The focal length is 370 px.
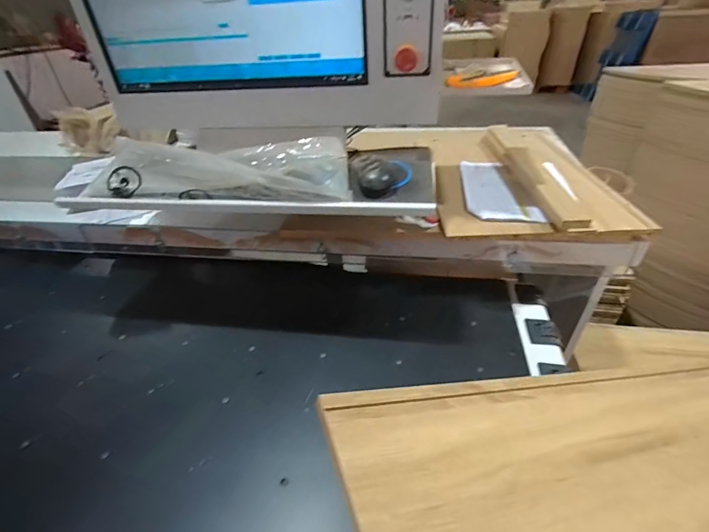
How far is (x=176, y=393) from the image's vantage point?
0.572 m

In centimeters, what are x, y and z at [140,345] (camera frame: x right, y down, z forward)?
(-37.4, 13.8, 64.6)

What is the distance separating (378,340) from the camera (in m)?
0.661

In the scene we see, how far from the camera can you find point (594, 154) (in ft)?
5.650

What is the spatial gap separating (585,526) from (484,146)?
906 millimetres

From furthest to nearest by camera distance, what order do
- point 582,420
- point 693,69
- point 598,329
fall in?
point 693,69, point 598,329, point 582,420

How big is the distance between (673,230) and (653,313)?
0.369 metres

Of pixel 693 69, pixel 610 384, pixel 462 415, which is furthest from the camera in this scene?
pixel 693 69

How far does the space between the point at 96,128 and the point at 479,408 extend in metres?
1.318

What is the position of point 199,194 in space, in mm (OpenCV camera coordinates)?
(-244, -113, 585)

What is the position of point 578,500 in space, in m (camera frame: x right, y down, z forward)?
(0.218, 0.227, 0.355)

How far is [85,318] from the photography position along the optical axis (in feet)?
2.365

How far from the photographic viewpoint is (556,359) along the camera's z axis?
602mm

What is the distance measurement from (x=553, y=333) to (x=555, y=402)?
0.671 ft

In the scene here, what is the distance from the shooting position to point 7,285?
0.856 meters

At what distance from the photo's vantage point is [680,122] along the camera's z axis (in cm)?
142.5

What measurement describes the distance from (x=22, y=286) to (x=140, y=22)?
64.5cm

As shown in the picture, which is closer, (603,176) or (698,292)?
(603,176)

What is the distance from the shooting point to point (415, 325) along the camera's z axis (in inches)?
26.81

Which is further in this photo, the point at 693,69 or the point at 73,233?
the point at 693,69

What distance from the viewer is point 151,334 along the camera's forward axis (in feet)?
2.214

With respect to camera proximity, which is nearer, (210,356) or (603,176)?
(210,356)
